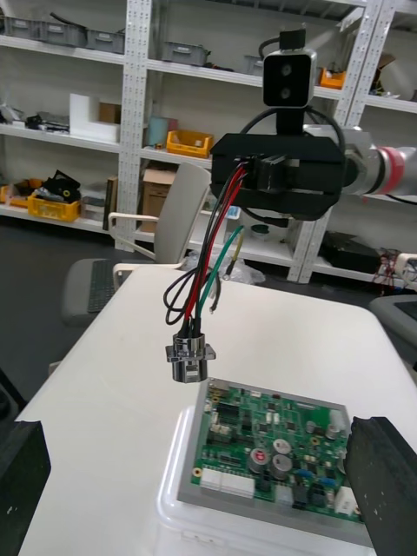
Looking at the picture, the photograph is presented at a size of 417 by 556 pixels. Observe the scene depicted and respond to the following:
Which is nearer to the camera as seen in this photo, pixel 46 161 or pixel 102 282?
pixel 102 282

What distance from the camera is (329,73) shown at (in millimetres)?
2219

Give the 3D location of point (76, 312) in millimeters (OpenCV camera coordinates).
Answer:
(-462, 128, 1221)

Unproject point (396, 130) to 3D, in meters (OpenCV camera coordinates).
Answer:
(1.536, -1.177, 2.715)

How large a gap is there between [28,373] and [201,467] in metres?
1.518

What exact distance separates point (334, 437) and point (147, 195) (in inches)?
97.55

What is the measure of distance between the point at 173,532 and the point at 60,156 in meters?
3.218

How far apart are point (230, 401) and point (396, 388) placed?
493 millimetres

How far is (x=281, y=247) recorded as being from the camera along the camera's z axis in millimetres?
3034

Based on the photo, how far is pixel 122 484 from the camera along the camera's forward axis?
0.459 m

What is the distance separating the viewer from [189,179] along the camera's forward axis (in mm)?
1334

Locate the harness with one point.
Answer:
(204,279)

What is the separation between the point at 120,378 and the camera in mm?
631

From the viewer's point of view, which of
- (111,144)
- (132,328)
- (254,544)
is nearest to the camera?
(254,544)

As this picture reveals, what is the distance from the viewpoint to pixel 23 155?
9.957 ft

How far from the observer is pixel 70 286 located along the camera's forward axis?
1367 mm

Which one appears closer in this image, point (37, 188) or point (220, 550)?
point (220, 550)

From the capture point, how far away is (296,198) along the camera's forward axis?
291 millimetres
